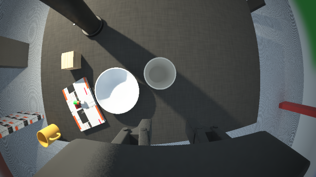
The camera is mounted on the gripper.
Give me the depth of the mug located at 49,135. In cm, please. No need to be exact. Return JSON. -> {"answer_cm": 32}
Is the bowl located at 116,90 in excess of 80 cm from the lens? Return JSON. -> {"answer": false}
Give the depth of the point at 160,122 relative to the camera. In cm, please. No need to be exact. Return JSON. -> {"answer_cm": 44}
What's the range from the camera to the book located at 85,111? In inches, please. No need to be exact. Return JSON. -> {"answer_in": 15}
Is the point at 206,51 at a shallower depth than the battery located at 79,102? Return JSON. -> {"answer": false}
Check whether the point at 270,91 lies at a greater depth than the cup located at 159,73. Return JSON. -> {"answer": true}
